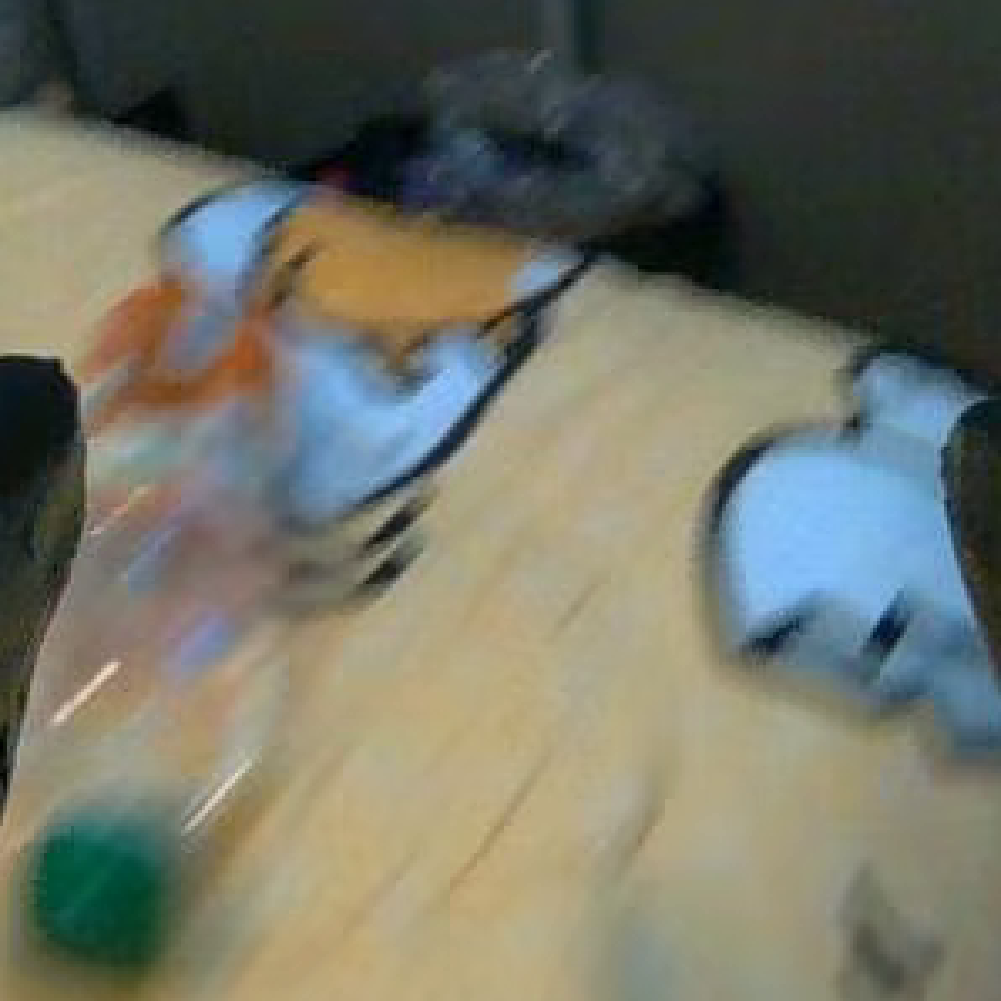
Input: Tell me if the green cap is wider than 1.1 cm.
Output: Yes
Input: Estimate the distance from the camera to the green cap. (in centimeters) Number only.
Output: 22.9
